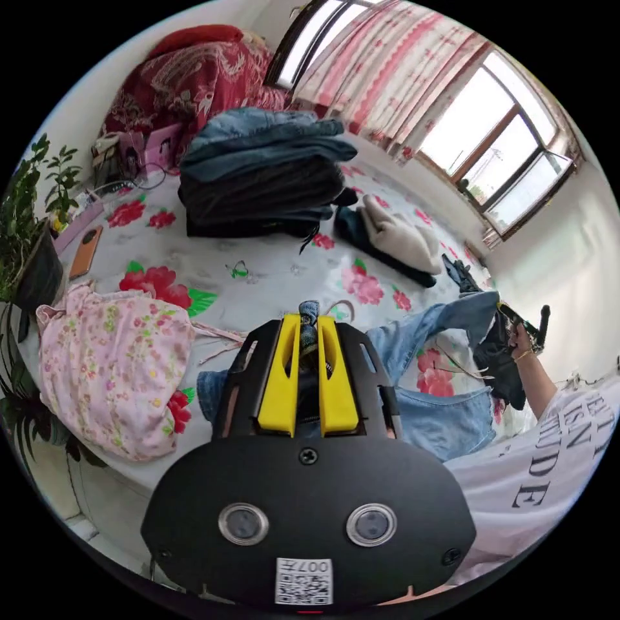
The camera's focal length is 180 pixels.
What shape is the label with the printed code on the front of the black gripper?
The label is roughly square.
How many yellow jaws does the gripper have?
Two yellow jaws.
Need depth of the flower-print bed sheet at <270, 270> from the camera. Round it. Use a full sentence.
The image puts the flower-print bed sheet at <270, 270> at a depth of 40 cm.
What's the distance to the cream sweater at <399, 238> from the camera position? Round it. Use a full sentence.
The scene depth at the cream sweater at <399, 238> is 50 cm.
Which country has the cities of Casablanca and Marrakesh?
Casablanca and Marrakesh are in Morocco.
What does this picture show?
A gripper with yellow jaws reaches over a bed with a floral sheet, where folded and loose clothes are laid out near a curtained window.
